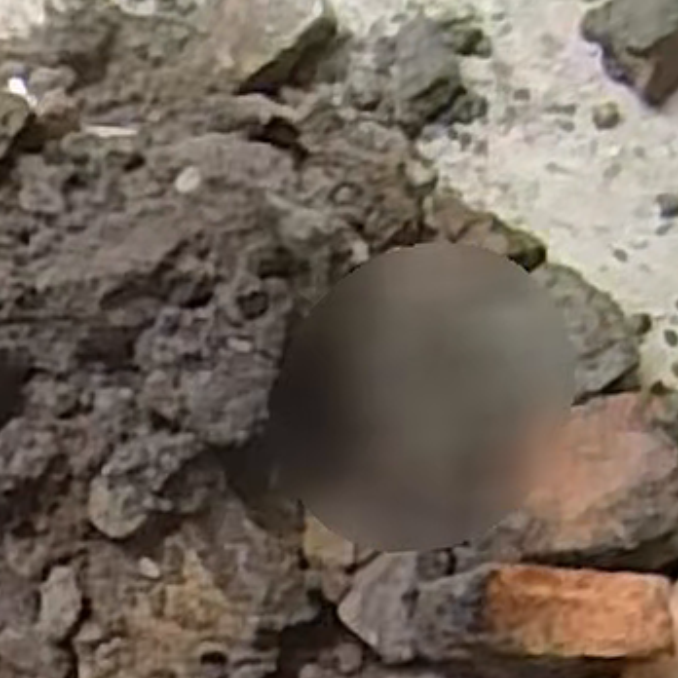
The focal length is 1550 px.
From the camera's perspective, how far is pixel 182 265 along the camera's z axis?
913 mm

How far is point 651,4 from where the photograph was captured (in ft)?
3.796

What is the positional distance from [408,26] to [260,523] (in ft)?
1.584

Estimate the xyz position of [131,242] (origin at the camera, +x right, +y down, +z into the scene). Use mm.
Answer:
(-122, -57, 919)

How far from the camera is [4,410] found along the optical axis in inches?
36.76

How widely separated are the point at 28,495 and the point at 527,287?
363mm

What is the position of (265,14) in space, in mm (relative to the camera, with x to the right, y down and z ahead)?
(-55, -244, 1183)

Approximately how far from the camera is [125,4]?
4.121ft

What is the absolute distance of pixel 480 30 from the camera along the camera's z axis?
1243 mm

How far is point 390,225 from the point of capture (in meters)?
1.106

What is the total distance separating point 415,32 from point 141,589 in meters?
0.534

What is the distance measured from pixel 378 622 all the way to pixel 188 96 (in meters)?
0.441

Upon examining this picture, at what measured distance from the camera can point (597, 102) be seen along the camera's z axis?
1195mm

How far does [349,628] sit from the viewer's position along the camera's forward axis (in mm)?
927

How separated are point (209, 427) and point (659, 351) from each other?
1.145 ft

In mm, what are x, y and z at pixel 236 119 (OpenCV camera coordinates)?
(-71, -152, 1087)

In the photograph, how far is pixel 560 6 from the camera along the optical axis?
126.1cm
